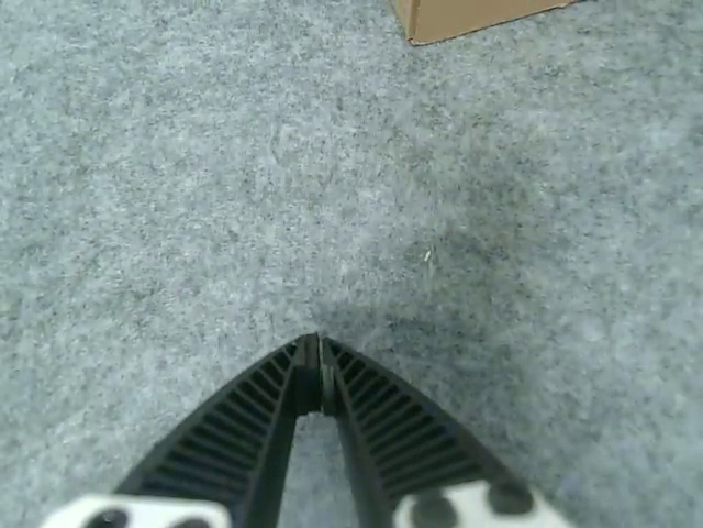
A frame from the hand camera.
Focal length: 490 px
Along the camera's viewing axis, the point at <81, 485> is 15 cm out.
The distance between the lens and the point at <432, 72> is 20 cm.
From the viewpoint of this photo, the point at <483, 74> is 20 cm away.
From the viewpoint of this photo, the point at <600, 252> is 17 cm away.
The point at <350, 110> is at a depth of 19 cm.
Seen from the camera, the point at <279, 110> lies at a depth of 19 cm.
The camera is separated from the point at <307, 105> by 19 cm.
